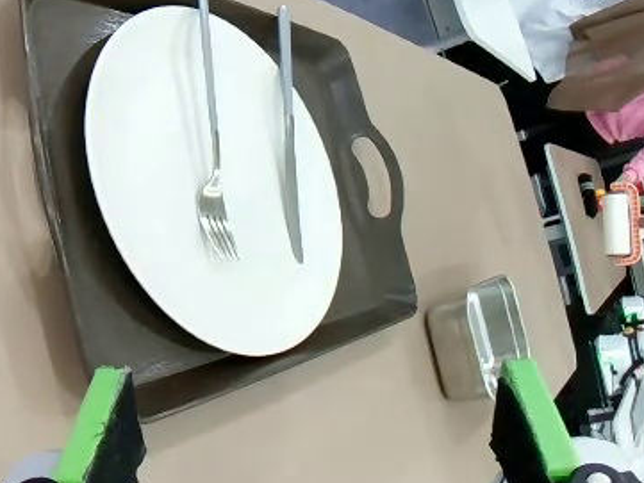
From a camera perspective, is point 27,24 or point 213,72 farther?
point 213,72

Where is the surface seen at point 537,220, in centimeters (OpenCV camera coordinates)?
(42.1, -3.8, 121.7)

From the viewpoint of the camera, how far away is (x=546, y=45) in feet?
6.62

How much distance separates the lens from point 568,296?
83.33 inches

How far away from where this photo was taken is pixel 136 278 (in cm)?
38.1

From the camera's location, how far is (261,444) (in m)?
0.44

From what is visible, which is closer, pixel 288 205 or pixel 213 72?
pixel 213 72

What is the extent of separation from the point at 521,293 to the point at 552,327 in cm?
16.2

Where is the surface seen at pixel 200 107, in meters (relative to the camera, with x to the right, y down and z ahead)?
(-0.085, -0.094, 0.443)

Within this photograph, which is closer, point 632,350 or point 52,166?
point 52,166

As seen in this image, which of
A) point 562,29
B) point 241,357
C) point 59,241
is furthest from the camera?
point 562,29

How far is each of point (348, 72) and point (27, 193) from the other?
0.39 metres

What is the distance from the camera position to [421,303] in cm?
69.6

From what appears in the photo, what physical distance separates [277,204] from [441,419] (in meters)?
0.32

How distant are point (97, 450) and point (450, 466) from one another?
2.023 ft

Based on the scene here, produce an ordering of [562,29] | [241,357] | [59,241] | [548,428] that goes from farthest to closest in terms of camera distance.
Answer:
[562,29], [241,357], [59,241], [548,428]

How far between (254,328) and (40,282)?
15.0 centimetres

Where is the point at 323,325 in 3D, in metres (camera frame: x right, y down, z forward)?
(0.002, 0.069, 0.532)

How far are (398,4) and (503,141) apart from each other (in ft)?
7.09

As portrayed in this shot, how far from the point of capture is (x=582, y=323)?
2095 millimetres

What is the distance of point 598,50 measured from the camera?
6.188 ft

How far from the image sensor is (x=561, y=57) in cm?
200.5

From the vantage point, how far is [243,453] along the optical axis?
0.42m
